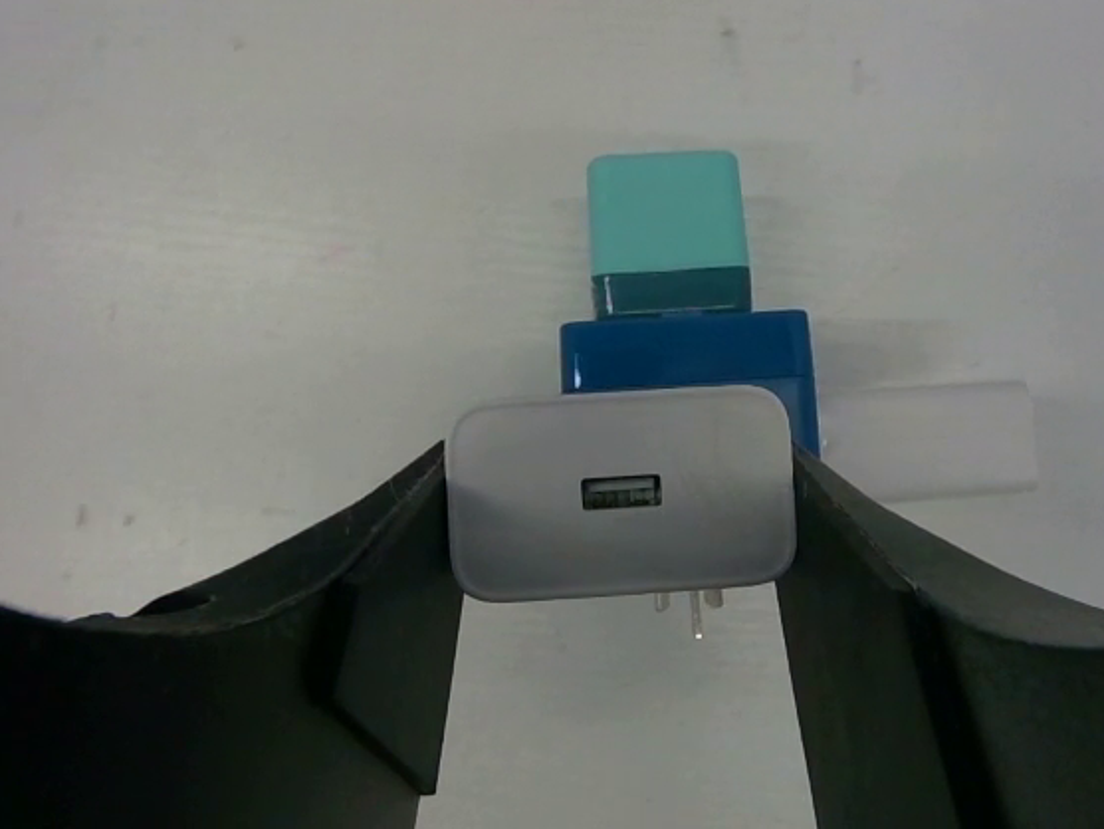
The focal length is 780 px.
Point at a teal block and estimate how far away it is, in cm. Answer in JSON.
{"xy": [666, 219], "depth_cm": 19.8}
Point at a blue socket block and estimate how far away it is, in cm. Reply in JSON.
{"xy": [690, 359], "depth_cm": 17.8}
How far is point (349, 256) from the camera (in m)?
0.24
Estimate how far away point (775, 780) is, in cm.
24.6
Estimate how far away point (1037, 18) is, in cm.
24.2
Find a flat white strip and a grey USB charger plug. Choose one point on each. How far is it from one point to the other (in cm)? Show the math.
Flat white strip: pixel (948, 441), depth ~ 20.3 cm
Grey USB charger plug: pixel (621, 516), depth ~ 12.1 cm
Gap across the image ~ 8.4 cm
Depth gap = 20.3 - 12.1 = 8.2 cm
Total distance = sqrt(gap across the image**2 + depth gap**2) = sqrt(8.4**2 + 8.2**2) = 11.7 cm
